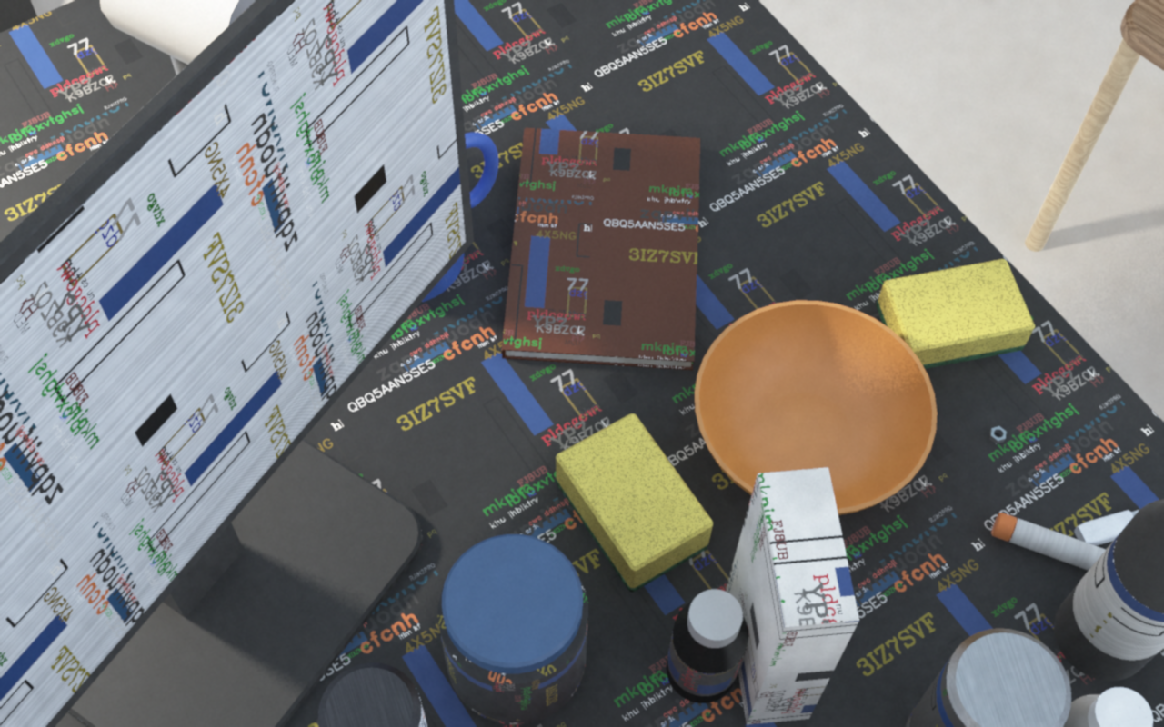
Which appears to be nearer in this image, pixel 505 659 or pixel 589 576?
pixel 505 659

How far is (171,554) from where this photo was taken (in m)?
0.84

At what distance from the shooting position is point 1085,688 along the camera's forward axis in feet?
3.01

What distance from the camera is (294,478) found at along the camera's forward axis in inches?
38.11

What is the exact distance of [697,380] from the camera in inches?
38.02

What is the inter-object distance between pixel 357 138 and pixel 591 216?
1.052 feet

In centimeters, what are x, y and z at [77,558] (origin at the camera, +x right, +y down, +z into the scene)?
(-25.2, 9.7, 74.7)

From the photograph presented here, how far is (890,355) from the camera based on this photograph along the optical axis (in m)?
0.99

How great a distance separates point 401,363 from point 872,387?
319mm

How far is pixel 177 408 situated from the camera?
757 mm

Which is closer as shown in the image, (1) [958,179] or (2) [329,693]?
(2) [329,693]

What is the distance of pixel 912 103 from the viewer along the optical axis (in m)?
2.29

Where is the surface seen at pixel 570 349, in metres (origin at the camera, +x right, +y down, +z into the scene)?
(-0.008, -0.010, 1.017)

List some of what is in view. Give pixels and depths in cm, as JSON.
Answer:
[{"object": "marker", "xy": [1046, 541], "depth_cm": 94.9}, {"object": "book", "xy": [605, 250], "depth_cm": 105.7}]

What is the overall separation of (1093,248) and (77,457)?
177.0cm

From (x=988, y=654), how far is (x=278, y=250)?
43.1 cm

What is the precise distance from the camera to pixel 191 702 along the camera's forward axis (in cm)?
89.4

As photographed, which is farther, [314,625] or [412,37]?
[314,625]
